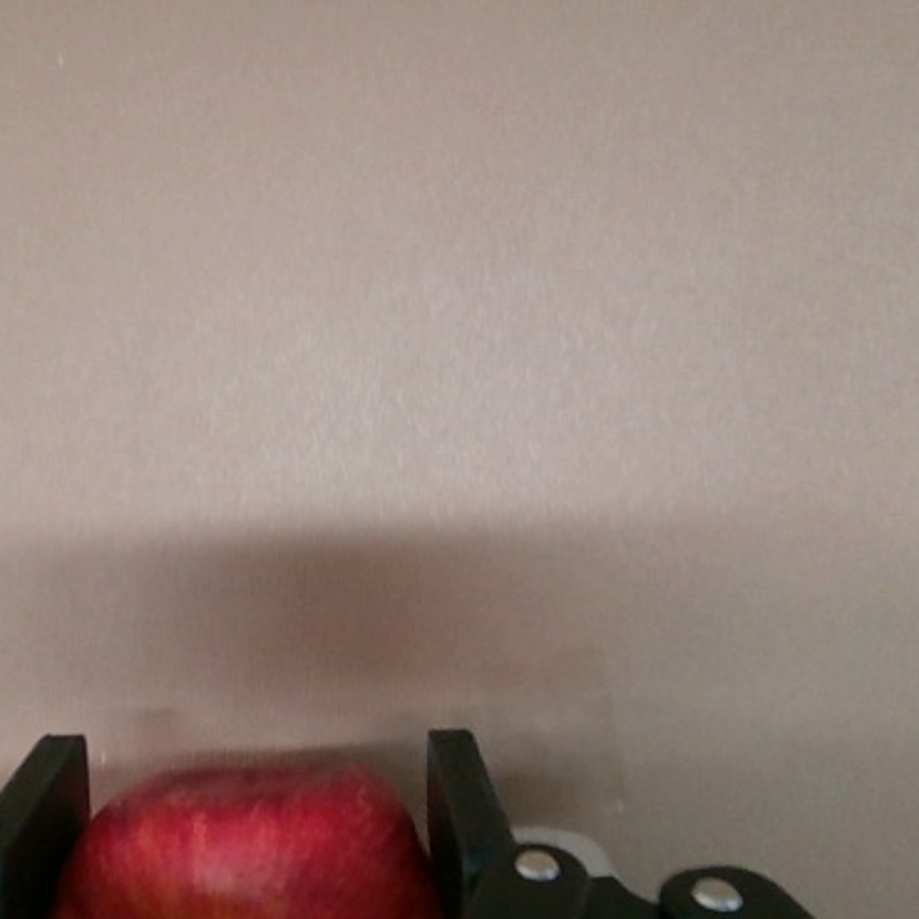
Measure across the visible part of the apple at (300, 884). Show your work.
Physical size ≈ 5.3 cm
Endpoints: (63, 884), (433, 884)
Size in the image = 433 - 63 = 370 px
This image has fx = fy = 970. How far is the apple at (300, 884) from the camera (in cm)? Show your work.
Distance = focal length · physical size / size in the image = 970 · 5.3 / 370 = 13.9 cm
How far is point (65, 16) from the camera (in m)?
0.20
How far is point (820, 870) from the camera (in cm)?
17.4
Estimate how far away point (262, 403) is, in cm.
18.7
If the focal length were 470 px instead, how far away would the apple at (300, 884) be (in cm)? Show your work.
Distance = focal length · physical size / size in the image = 470 · 5.3 / 370 = 6.7 cm
